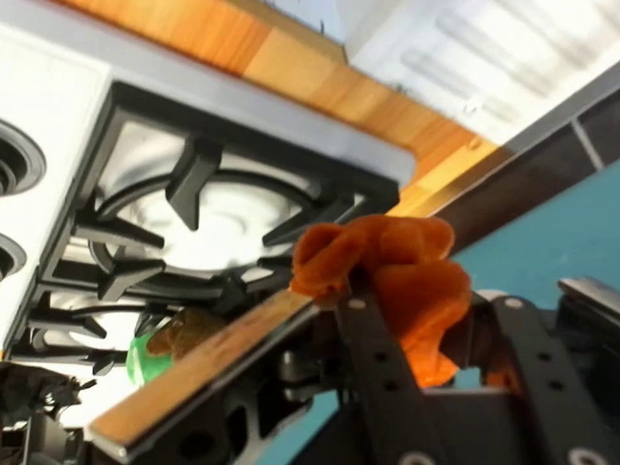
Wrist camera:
the orange plush toy at column 418, row 284 vs the point at column 141, row 154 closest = the orange plush toy at column 418, row 284
the point at column 440, row 165 vs the point at column 522, row 338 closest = the point at column 522, row 338
the point at column 558, row 203 vs the point at column 281, row 47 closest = the point at column 281, row 47
the point at column 116, row 358 vs the point at column 560, row 373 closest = the point at column 560, row 373
